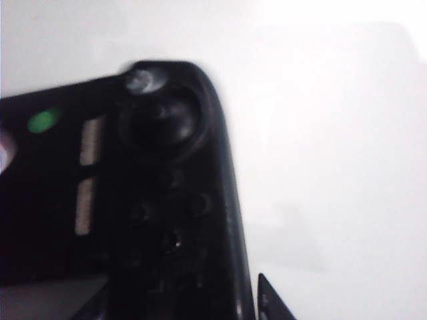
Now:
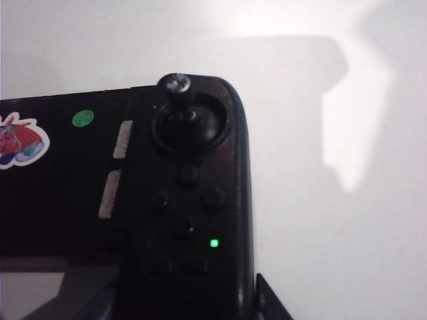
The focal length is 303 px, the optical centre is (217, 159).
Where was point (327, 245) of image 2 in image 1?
out of view
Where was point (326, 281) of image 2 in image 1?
out of view
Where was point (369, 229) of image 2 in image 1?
out of view
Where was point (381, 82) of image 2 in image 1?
out of view
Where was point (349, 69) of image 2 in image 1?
out of view
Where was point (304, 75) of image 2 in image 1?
out of view
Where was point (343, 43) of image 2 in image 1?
out of view
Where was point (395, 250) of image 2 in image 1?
out of view
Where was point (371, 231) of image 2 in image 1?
out of view
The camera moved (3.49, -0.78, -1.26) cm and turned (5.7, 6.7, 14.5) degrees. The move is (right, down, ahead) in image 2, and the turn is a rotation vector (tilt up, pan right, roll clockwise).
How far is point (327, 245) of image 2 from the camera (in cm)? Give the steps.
Same point in image 1: out of view, so can't triangulate
Depth by eye ≈ 12.6 cm
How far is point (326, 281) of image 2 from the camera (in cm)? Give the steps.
Same point in image 1: out of view, so can't triangulate
Depth by eye ≈ 12.1 cm
